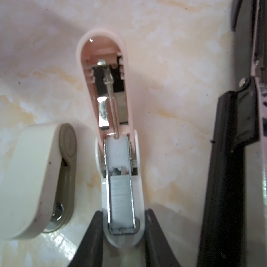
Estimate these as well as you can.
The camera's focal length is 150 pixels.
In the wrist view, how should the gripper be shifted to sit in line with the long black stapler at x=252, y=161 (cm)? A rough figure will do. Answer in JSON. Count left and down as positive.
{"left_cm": -7, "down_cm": -4}
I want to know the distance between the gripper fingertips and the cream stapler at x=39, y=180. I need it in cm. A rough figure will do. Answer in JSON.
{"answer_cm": 5}
